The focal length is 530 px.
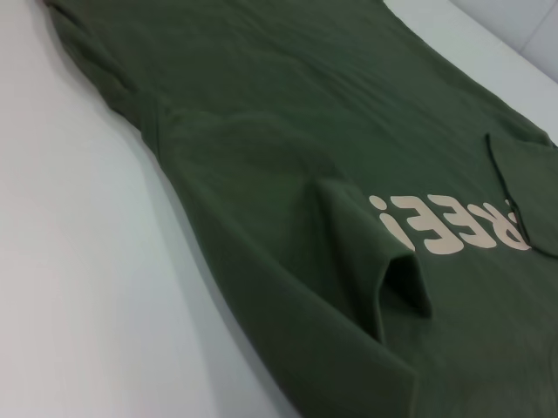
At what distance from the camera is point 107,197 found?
262mm

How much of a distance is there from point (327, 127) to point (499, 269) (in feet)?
0.518

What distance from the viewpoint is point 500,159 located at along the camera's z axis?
500 mm

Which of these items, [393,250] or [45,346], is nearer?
[45,346]

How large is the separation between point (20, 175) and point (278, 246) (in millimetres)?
127

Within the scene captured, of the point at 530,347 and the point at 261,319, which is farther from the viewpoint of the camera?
the point at 530,347

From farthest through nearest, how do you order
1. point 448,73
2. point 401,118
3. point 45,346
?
point 448,73 > point 401,118 > point 45,346

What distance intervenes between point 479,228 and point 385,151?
0.298ft

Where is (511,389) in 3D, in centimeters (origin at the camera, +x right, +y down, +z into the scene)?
(11.8, 8.8, 26.6)

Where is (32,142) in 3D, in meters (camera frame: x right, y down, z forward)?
(-0.120, -0.035, 0.269)

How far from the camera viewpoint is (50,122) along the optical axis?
11.26 inches

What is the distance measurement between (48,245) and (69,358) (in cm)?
5.5

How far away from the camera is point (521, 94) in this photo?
75.7 centimetres

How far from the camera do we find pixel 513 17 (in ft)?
3.297

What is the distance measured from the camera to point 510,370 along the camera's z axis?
276 millimetres

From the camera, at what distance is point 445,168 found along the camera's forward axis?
17.32 inches

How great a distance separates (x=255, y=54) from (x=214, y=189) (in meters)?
0.212

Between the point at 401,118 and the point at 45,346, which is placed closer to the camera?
the point at 45,346

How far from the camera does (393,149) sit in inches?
16.82

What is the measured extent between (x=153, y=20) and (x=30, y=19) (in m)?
0.101

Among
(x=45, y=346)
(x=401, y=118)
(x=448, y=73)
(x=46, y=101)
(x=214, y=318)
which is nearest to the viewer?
(x=45, y=346)

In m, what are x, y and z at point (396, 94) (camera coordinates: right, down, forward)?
(0.123, -0.117, 0.529)

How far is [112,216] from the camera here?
25.4 centimetres
